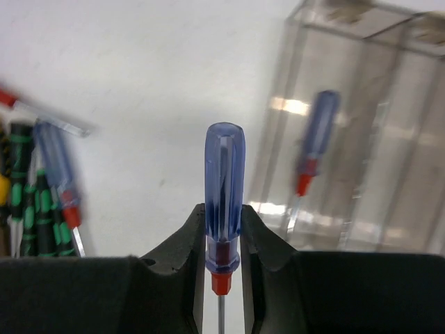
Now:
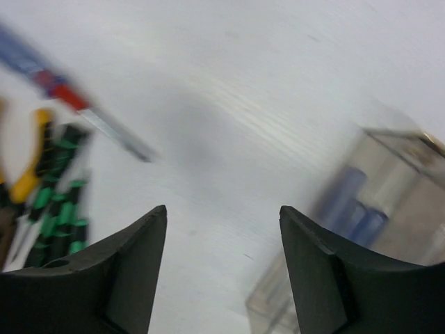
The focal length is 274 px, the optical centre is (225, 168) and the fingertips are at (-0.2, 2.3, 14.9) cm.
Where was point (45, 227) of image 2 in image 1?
[26, 220]
